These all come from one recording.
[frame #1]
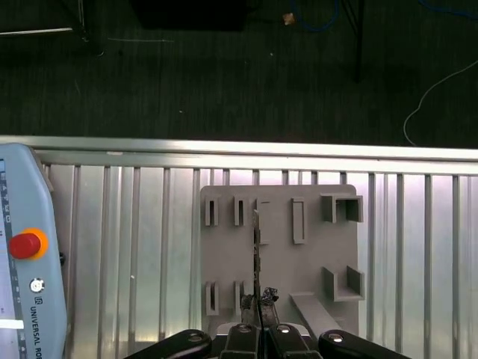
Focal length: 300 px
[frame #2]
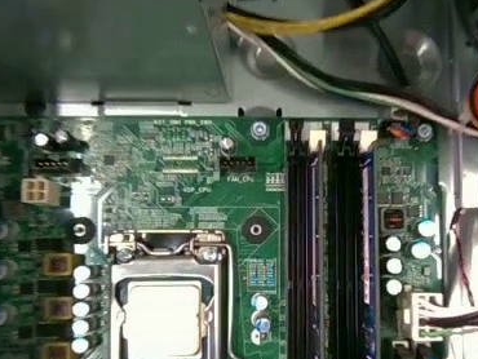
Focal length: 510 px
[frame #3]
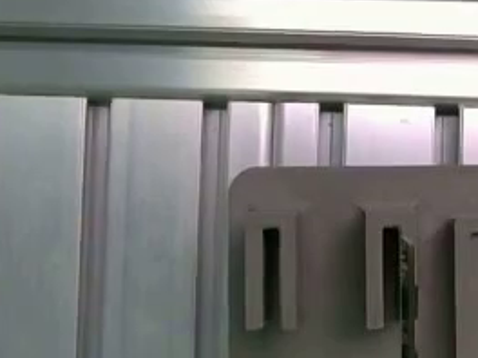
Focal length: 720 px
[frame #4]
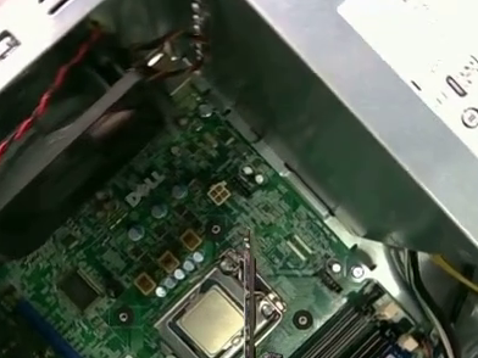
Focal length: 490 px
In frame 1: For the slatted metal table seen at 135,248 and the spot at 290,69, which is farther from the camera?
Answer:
The spot at 290,69
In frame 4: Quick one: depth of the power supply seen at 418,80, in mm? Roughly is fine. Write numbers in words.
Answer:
One hundred fifty-one millimetres
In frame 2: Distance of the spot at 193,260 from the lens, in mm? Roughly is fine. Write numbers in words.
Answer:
Two hundred fifteen millimetres
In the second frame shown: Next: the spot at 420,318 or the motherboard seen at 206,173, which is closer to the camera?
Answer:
The spot at 420,318
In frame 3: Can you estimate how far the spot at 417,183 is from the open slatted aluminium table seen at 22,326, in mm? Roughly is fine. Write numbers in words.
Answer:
One hundred forty millimetres
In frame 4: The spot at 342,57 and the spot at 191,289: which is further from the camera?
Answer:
The spot at 191,289
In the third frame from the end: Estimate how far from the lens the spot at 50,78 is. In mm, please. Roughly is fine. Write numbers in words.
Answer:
Two hundred fifteen millimetres
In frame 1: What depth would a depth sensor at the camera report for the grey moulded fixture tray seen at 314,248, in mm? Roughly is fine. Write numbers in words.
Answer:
Three hundred eighty-nine millimetres
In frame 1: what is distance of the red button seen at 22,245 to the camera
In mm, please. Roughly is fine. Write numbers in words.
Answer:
Three hundred twenty-seven millimetres
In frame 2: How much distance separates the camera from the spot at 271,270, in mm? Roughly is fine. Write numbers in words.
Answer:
Two hundred seventeen millimetres
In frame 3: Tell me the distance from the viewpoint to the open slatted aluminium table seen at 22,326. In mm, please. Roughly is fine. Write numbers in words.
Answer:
Two hundred fifty-four millimetres
